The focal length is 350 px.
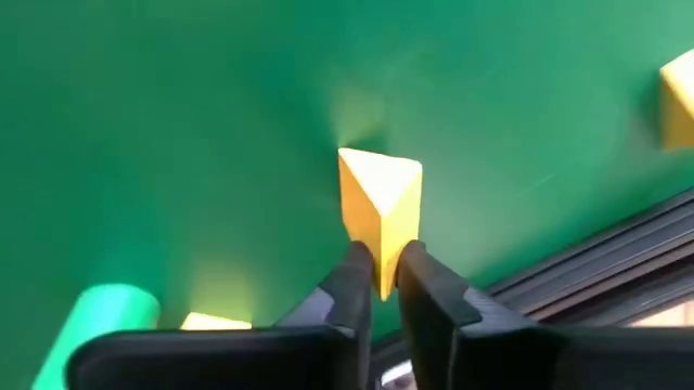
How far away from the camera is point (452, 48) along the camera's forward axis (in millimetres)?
103

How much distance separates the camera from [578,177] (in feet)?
0.470

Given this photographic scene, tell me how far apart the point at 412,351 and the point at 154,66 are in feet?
0.325

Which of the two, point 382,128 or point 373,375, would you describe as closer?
point 382,128

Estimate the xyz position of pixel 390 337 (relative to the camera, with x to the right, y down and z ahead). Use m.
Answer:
(0.020, 0.076, 0.192)

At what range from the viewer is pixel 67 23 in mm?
84

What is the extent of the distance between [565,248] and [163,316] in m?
0.190

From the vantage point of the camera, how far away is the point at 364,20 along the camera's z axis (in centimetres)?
9.4

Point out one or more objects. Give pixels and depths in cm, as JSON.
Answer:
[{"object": "yellow wedge block", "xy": [382, 209], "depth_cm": 9.8}]

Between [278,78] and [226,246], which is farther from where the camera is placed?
[226,246]

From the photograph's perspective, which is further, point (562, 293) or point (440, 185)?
point (562, 293)

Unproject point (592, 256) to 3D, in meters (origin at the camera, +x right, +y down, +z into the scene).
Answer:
(0.114, 0.028, 0.168)

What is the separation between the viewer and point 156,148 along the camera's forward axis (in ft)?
0.351

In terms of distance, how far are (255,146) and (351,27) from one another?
0.151ft

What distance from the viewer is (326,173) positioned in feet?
0.404

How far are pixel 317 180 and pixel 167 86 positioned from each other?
53 mm

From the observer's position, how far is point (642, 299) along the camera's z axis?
18.7cm

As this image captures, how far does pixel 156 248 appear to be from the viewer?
0.132 meters
